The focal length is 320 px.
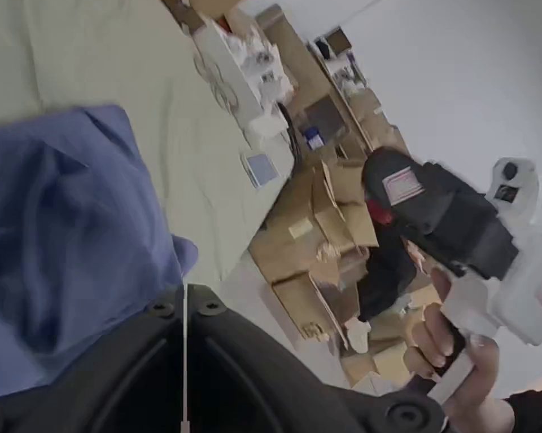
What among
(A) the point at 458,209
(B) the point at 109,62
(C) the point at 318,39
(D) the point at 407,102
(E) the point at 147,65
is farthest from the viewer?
(D) the point at 407,102

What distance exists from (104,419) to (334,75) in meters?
2.75

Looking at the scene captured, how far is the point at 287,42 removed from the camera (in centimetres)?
166.3

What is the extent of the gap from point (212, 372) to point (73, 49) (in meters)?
0.37

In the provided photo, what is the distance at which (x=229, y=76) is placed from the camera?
0.69 meters

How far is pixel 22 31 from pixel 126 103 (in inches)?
6.26

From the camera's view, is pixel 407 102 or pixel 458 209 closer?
pixel 458 209

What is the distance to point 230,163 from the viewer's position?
0.58 meters

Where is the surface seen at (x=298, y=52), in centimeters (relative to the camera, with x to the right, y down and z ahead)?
(19.9, -92.1, 169.2)

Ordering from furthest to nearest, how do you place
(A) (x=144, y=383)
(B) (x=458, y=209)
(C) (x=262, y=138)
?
1. (C) (x=262, y=138)
2. (B) (x=458, y=209)
3. (A) (x=144, y=383)

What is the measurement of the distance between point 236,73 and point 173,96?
25.3 cm

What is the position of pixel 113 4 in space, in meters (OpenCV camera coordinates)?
(-0.255, -0.362, 0.414)

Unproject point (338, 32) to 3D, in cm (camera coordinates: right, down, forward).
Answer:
(71.2, -163.9, 264.5)

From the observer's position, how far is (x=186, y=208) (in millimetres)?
391

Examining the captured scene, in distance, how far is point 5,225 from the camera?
0.15 meters

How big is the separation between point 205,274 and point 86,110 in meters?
0.23

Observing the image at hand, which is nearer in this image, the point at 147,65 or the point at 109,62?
the point at 109,62

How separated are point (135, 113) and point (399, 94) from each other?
10.327ft

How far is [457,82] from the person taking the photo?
281.1cm

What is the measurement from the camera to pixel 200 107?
0.57m

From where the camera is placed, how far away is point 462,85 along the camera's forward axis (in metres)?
2.81

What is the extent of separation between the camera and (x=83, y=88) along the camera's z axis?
0.929 ft

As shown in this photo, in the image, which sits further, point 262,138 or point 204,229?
point 262,138
